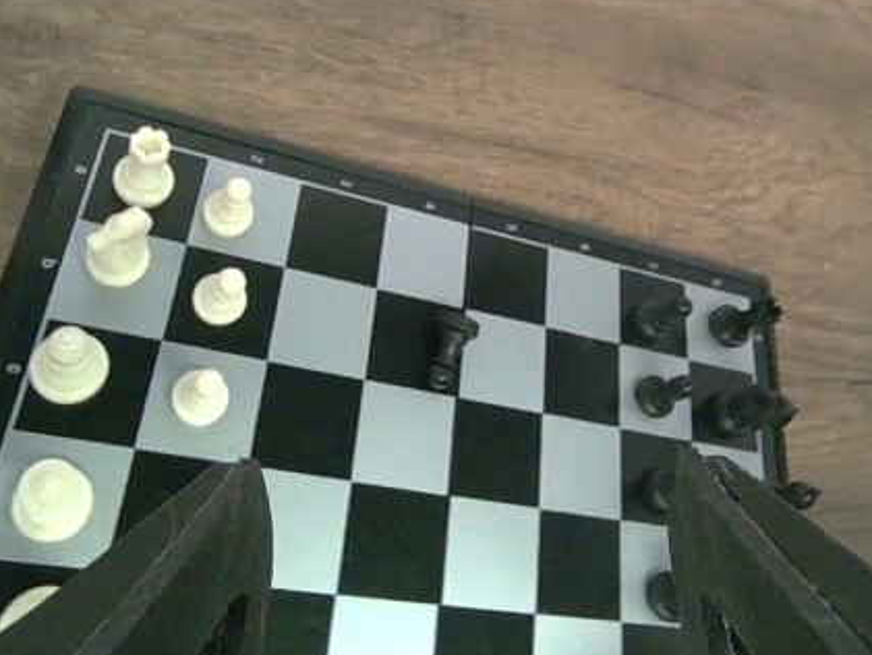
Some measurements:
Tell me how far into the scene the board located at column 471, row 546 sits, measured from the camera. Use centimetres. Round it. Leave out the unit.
25

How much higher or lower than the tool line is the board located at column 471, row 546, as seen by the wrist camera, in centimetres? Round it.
13 down

